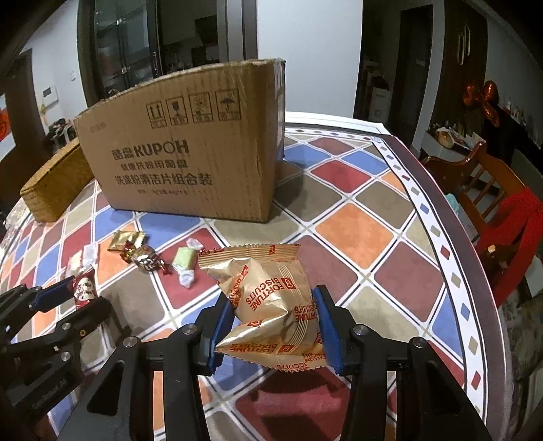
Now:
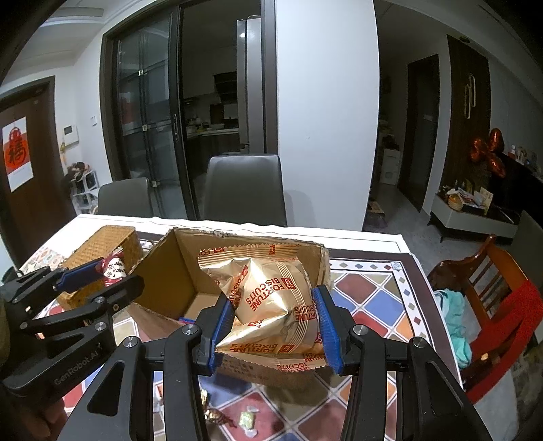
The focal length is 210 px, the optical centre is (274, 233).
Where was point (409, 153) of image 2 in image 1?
[399, 93]
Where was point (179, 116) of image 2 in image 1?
[158, 53]
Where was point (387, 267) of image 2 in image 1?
[366, 138]
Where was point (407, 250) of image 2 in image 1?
[389, 134]
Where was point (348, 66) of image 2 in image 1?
out of view
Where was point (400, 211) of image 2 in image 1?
hidden
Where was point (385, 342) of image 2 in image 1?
on the gripper
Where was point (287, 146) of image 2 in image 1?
hidden
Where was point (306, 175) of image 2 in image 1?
[287, 94]
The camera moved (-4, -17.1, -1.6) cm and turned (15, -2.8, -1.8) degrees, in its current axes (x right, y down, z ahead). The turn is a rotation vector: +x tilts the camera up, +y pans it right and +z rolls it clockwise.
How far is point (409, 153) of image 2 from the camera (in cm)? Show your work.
Same point in image 1: (399, 93)
Lens distortion: too large to triangulate
Depth ≈ 256.1 cm
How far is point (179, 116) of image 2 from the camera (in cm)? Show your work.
Same point in image 1: (158, 53)
Lens distortion: too large to triangulate
Depth ≈ 122.7 cm
